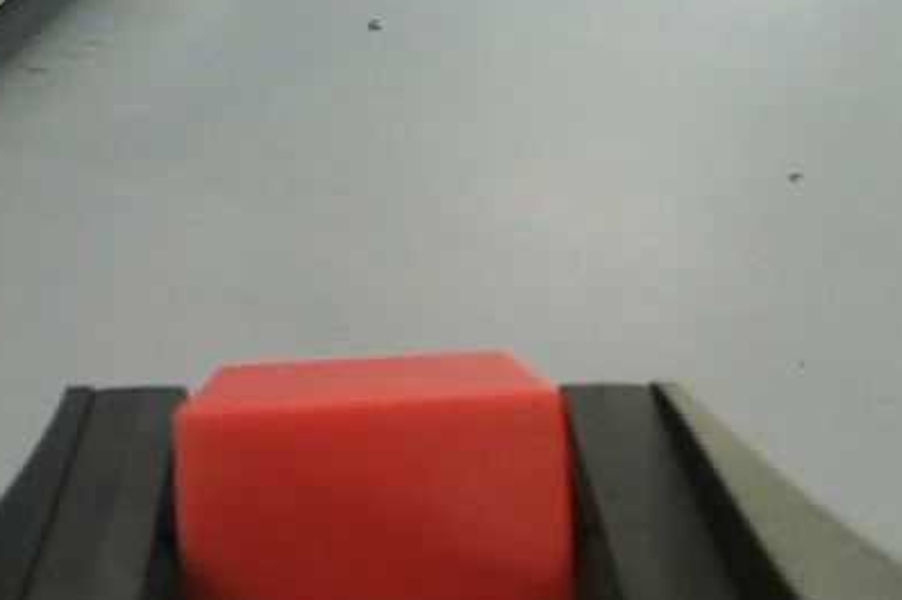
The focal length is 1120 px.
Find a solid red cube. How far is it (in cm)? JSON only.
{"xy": [376, 503], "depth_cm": 10.0}
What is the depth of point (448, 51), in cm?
189.7
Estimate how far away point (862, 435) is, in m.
1.267
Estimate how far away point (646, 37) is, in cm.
189.6
